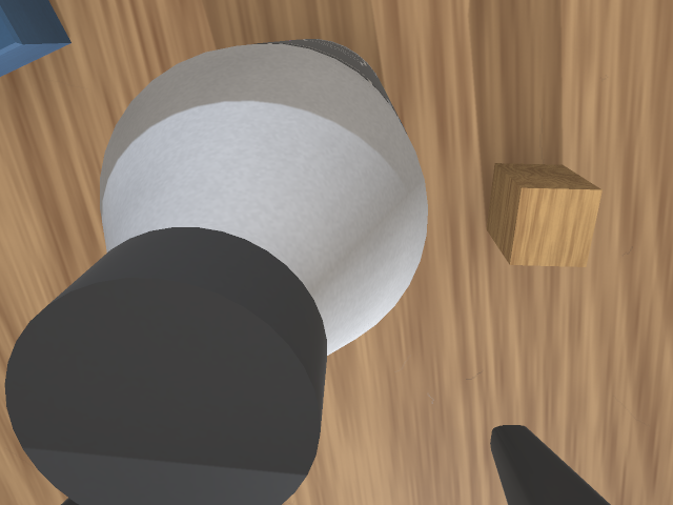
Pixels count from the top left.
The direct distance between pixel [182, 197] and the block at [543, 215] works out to 165 mm.
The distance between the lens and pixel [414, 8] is 215 mm.
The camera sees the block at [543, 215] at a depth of 202 mm.
